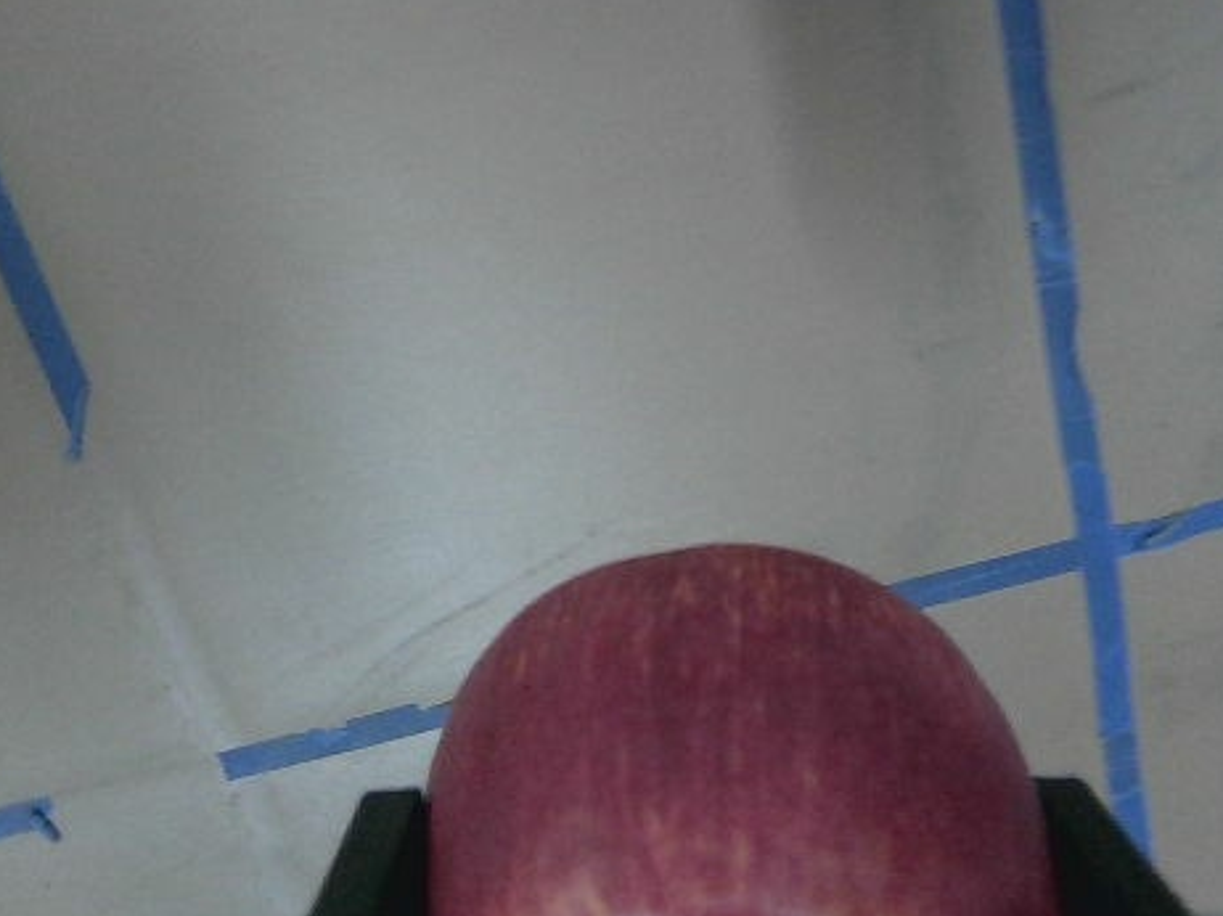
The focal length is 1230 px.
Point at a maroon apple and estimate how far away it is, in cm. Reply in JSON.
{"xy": [731, 792], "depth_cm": 11.4}
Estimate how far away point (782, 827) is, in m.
0.11
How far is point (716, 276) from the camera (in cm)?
30.3
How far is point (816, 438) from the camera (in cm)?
31.9
